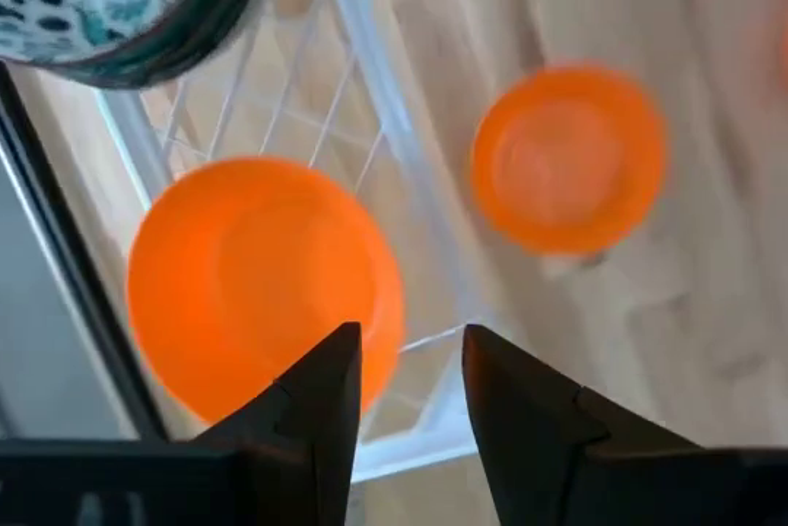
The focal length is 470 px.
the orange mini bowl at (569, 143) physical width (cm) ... 11.8
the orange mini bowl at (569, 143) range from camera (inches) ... 13.2
